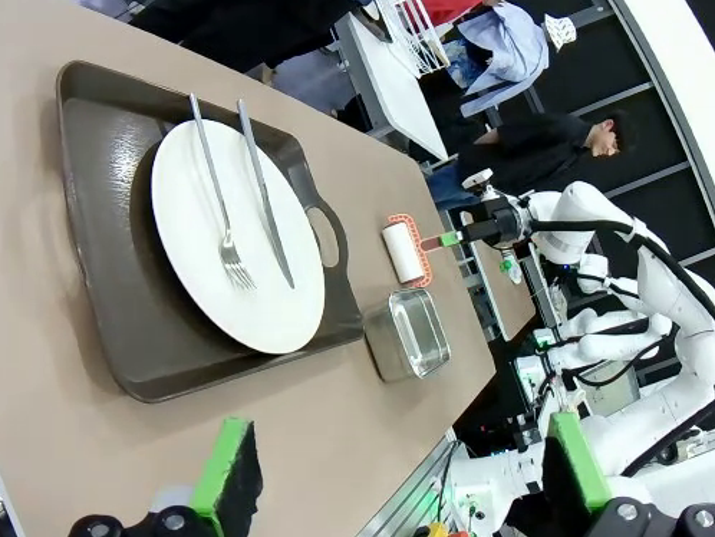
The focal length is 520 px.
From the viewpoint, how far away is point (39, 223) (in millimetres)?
328

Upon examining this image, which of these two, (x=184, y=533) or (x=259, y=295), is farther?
(x=259, y=295)

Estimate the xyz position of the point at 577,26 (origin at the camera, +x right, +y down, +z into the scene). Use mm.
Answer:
(2163, -2451, 4523)

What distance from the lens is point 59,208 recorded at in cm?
34.9

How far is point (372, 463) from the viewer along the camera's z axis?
0.606 metres

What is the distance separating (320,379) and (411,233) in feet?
1.309

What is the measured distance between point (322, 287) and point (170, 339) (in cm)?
23.9

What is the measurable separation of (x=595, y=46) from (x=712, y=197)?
188.6 cm

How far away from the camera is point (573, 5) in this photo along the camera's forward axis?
14.658ft

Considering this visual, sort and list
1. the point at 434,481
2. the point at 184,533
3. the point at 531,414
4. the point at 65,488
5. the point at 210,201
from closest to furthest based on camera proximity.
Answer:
1. the point at 184,533
2. the point at 65,488
3. the point at 210,201
4. the point at 434,481
5. the point at 531,414

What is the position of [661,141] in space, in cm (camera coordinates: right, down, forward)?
(291.0, -125.8, 435.2)

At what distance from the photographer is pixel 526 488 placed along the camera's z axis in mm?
1058

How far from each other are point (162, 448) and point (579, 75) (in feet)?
17.418

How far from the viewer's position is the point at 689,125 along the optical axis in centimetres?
395.5

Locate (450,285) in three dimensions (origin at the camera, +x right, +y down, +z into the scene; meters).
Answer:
(0.211, 0.037, 1.178)

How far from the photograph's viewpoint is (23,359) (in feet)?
0.929

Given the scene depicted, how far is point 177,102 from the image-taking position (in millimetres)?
490

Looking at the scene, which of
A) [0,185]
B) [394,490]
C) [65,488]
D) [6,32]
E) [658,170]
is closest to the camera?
[65,488]

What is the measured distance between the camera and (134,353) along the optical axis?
14.45 inches

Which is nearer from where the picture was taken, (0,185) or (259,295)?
(0,185)

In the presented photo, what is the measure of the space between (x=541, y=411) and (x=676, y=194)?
3379mm

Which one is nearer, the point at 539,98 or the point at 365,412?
the point at 365,412

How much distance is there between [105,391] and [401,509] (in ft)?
2.368
